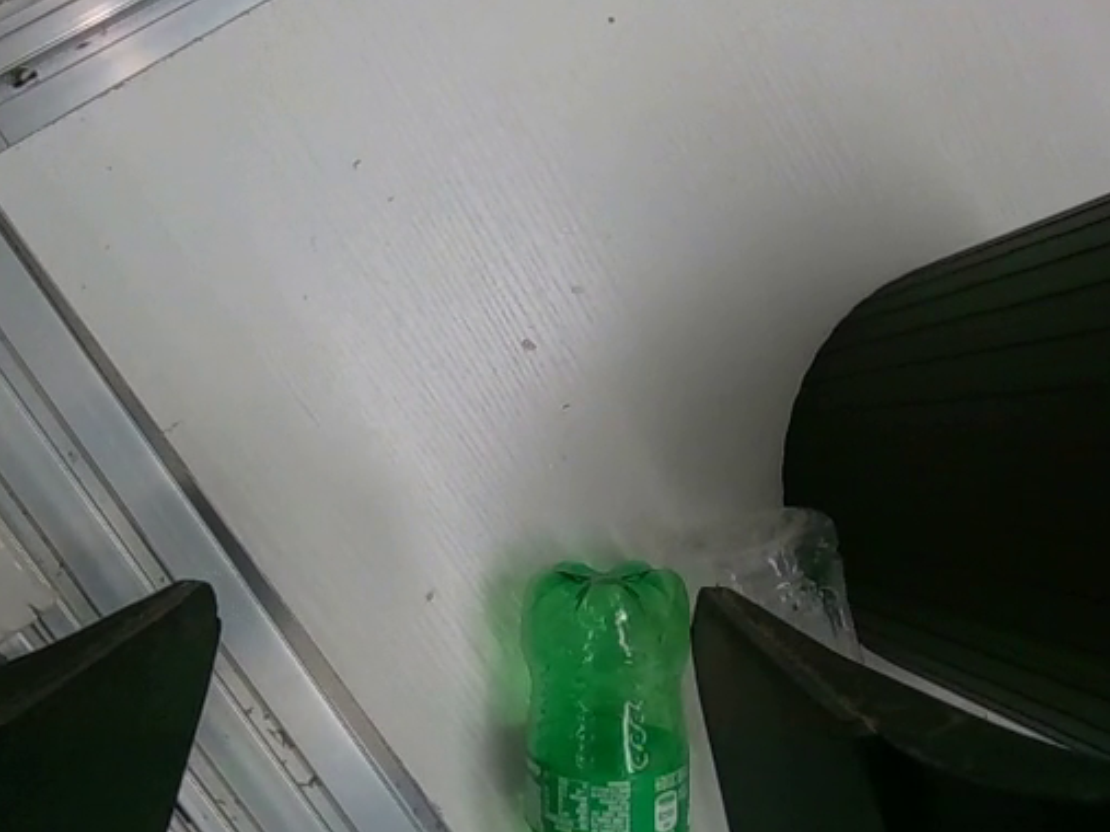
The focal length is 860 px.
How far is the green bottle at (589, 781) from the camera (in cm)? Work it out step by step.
True size ≈ 5.6 cm
Edges: (528, 782), (687, 780)
Size in the image = √((687 - 528)² + (782 - 780)²) = 159 px
Depth = focal length · true size / size in the image = 860 · 5.6 / 159 = 30.3 cm
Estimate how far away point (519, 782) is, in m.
0.35
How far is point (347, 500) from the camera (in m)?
0.33
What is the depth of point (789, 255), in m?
0.35
